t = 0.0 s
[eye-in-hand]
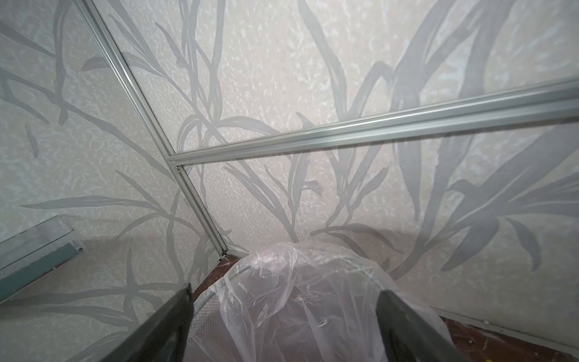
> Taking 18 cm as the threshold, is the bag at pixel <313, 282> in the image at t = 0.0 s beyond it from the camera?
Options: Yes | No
Yes
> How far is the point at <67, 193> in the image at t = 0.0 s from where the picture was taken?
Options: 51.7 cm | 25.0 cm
51.7 cm
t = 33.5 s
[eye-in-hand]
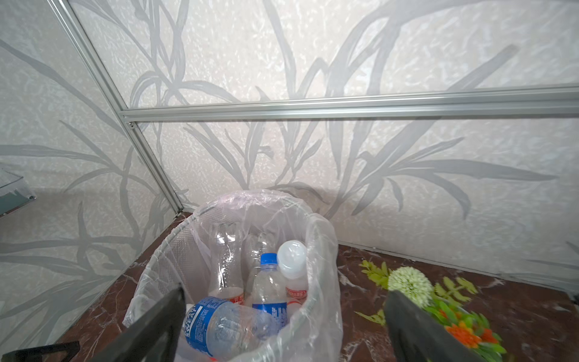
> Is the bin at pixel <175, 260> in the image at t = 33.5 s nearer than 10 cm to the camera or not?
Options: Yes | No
No
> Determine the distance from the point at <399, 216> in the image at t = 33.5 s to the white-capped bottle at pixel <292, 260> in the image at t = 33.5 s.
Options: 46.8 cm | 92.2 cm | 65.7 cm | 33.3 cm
33.3 cm
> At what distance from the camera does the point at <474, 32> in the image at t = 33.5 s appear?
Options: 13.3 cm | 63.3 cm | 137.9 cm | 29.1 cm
29.1 cm
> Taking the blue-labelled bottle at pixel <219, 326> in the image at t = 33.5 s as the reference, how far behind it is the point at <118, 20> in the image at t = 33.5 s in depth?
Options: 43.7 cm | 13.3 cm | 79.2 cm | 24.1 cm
24.1 cm
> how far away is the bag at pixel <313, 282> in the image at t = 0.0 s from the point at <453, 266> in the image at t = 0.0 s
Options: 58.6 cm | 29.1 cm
29.1 cm
